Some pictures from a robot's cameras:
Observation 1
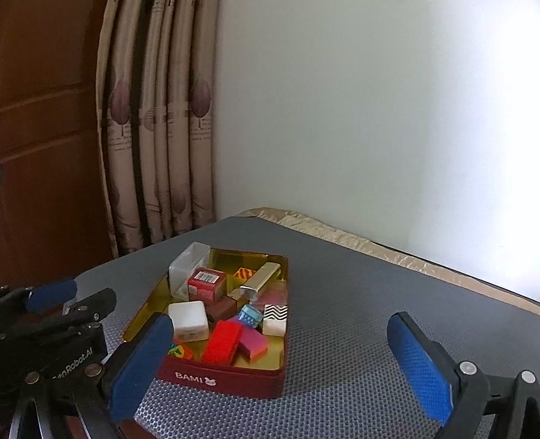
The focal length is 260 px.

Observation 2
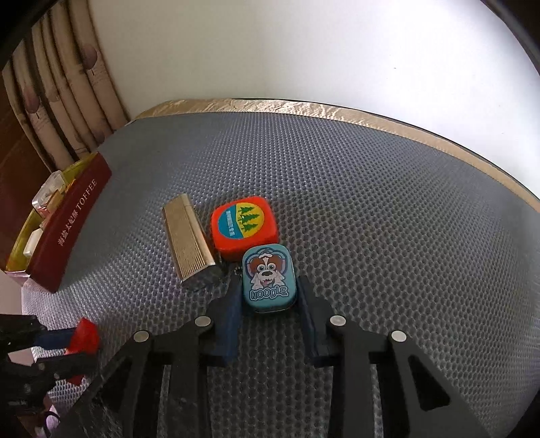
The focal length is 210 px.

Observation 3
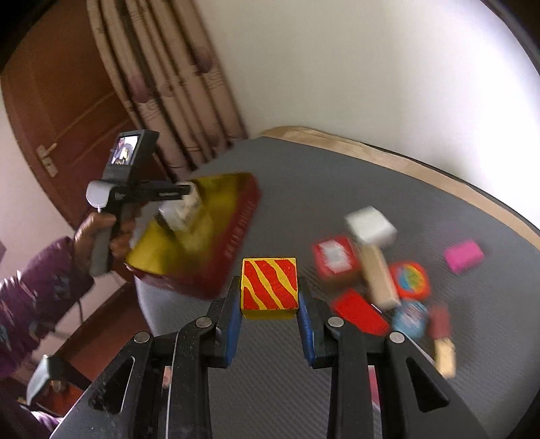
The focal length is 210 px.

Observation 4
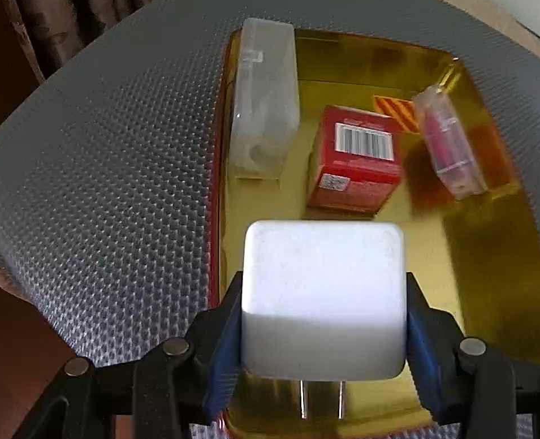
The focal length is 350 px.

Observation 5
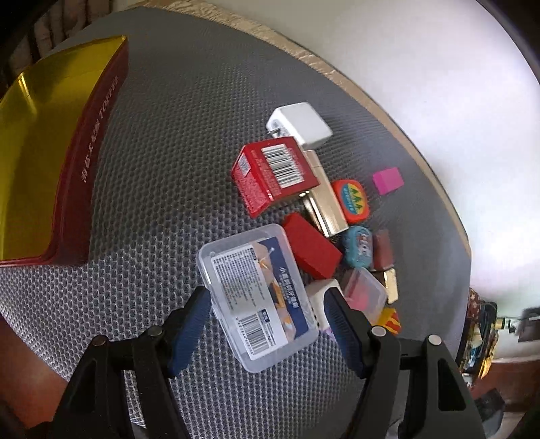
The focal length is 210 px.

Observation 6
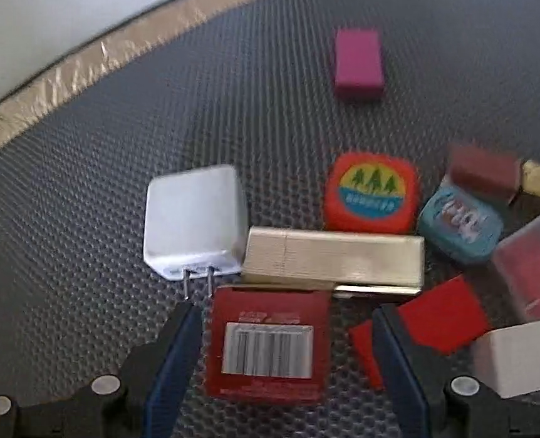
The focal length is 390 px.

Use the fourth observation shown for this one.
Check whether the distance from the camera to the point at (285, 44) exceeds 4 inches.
yes
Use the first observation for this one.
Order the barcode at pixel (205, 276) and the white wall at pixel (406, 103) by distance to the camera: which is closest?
barcode
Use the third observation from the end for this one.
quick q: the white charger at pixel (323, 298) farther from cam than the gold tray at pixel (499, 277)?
no
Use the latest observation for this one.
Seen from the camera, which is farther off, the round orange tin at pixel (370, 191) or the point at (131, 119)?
point at (131, 119)
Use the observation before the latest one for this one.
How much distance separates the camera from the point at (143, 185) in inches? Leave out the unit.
7.0
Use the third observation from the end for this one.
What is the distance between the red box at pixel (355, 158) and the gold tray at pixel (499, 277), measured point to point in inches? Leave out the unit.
4.8
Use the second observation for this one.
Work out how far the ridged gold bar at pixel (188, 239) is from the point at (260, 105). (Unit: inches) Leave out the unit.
10.9
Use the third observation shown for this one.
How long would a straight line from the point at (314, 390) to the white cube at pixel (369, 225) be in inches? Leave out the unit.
8.2
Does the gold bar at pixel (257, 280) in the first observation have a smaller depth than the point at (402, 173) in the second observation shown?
no
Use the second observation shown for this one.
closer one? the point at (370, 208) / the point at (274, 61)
point at (370, 208)
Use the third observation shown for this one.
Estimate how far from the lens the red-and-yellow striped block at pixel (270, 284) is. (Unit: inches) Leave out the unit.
4.1
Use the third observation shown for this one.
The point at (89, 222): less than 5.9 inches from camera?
no
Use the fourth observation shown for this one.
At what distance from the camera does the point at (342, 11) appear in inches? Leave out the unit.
12.1
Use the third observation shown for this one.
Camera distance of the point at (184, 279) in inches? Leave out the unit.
9.7
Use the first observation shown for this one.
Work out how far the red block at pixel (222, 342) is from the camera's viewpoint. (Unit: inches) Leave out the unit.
10.3
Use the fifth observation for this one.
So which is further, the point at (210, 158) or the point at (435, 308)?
point at (435, 308)
